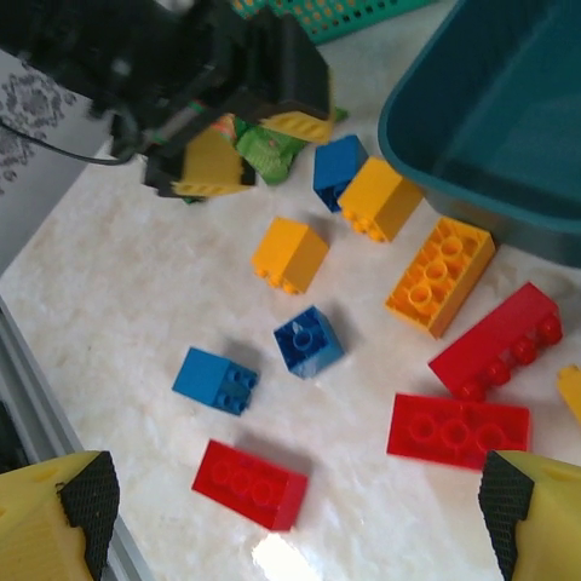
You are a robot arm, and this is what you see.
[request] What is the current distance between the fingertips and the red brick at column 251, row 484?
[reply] About 7.5 in.
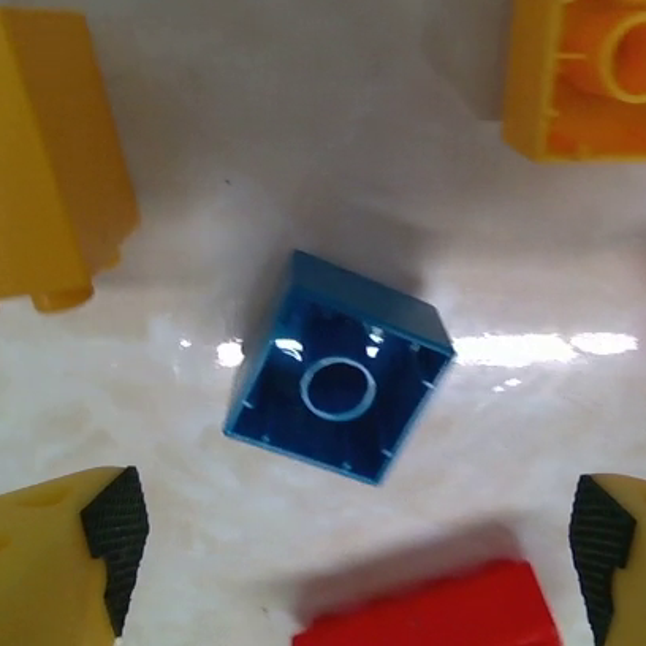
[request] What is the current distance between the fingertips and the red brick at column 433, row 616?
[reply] About 2.9 in.
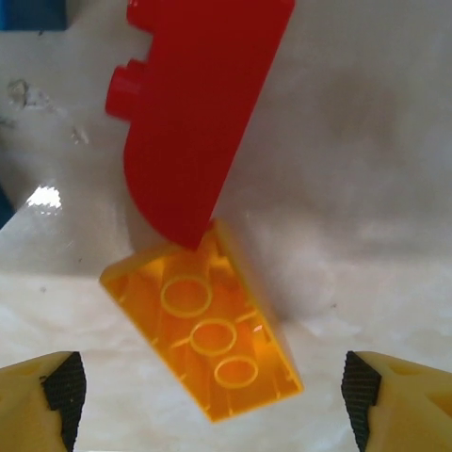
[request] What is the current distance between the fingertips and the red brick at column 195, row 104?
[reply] About 2.5 in.
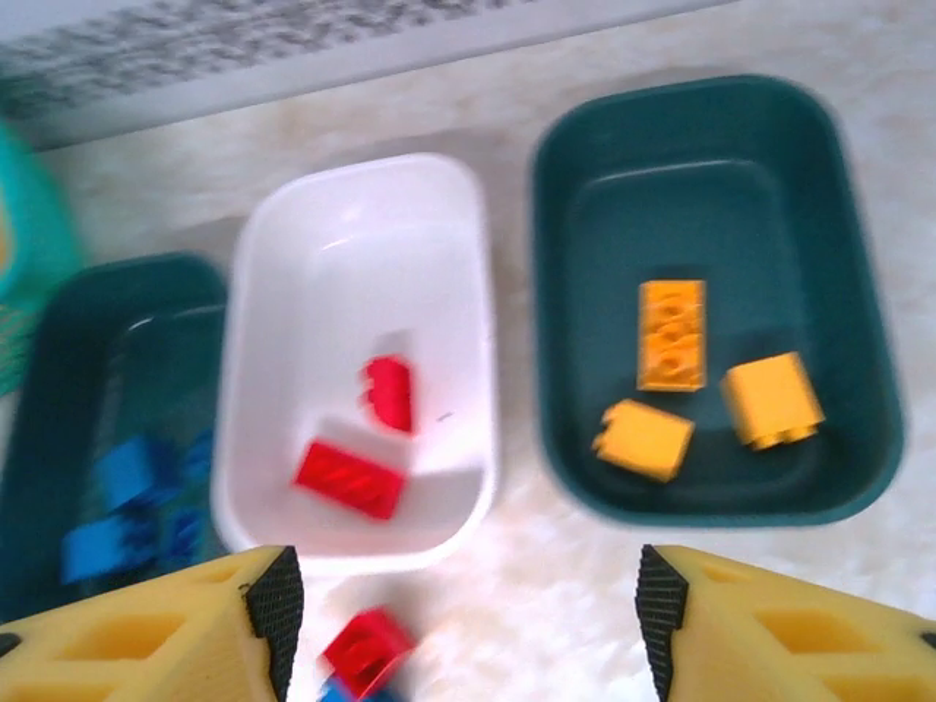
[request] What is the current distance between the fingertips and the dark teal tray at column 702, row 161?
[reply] About 14.0 in.
